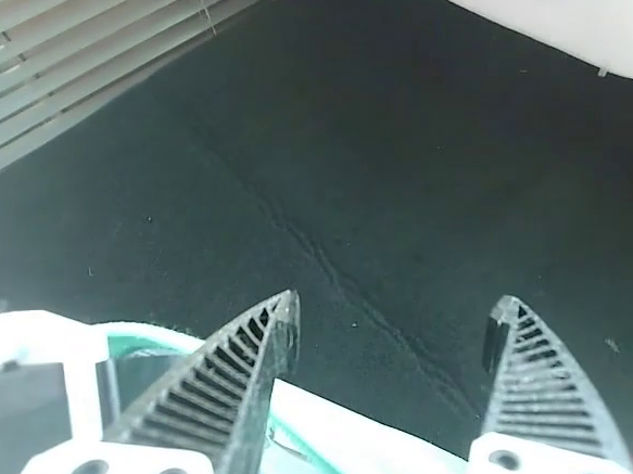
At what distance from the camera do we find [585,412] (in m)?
0.09

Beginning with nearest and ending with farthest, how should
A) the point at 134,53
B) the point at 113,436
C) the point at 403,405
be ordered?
the point at 113,436 → the point at 403,405 → the point at 134,53

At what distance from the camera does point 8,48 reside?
22.02 inches

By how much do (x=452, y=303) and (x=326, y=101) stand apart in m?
0.25

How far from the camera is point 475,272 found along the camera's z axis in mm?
353

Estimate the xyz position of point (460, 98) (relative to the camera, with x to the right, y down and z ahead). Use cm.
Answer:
(13.6, -13.0, 45.3)

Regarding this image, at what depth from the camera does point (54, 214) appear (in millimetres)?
484

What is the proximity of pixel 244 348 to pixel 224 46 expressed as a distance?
533mm

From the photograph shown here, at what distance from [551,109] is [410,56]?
0.497ft

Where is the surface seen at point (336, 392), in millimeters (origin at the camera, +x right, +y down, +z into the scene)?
(13, 104, 328)

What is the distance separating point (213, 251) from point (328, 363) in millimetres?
140

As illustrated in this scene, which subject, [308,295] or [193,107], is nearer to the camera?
[308,295]

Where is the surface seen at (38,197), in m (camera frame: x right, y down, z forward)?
(-0.277, -0.039, 0.503)

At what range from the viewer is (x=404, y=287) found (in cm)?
35.7

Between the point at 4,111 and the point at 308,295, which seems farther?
the point at 4,111

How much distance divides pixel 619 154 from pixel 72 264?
0.47 m

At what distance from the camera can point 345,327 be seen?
350 millimetres

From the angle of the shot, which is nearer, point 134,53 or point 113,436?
point 113,436

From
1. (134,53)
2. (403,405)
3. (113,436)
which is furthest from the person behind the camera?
(134,53)

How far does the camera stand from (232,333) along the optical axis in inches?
4.59

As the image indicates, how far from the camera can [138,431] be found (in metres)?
0.09

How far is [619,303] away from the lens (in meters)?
0.32

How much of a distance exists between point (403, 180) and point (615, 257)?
0.551 feet
